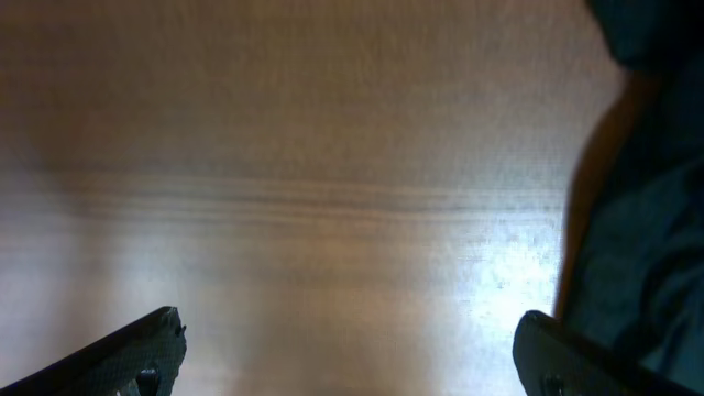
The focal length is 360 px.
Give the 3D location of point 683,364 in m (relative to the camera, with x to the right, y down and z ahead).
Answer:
(0.261, 0.131, 0.276)

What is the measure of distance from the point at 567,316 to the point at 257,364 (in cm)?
26.8

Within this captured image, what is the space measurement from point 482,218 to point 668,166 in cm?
10.4

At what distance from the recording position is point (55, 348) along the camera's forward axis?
34.6cm

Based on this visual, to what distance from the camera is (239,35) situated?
21.5 centimetres

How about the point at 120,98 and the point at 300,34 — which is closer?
the point at 300,34

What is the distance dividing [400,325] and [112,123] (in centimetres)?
26.6

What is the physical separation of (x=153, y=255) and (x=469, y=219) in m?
0.249

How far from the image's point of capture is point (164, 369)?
86 millimetres

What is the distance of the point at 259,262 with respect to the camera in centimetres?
28.4

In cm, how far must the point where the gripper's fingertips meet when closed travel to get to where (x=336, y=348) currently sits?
24.3

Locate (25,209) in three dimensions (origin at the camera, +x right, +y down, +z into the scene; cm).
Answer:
(-25.6, 1.0, 28.0)

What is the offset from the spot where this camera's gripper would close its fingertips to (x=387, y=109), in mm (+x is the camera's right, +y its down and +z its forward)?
(25, -90, 131)

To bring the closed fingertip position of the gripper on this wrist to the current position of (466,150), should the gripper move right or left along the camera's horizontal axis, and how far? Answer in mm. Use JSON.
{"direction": "right", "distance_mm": 77}

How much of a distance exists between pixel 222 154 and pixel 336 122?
83 millimetres

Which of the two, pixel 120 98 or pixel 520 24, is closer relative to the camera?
pixel 520 24

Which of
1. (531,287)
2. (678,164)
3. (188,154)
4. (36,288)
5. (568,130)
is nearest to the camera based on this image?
(678,164)

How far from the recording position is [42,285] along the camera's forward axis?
0.313 meters

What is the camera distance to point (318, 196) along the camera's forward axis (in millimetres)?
255

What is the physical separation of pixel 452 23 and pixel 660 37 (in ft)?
0.357

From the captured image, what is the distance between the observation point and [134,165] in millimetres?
257

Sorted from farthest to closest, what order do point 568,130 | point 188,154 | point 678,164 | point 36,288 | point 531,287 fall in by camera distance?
point 36,288, point 531,287, point 188,154, point 568,130, point 678,164

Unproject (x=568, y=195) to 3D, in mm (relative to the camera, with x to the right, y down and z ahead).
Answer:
(148, -1, 240)

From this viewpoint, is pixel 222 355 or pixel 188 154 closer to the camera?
pixel 188 154

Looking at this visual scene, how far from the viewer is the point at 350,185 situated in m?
0.250

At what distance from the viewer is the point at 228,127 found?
0.786ft

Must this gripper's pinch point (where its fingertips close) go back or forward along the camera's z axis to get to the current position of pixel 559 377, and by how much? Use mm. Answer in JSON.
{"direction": "back", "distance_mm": 17}
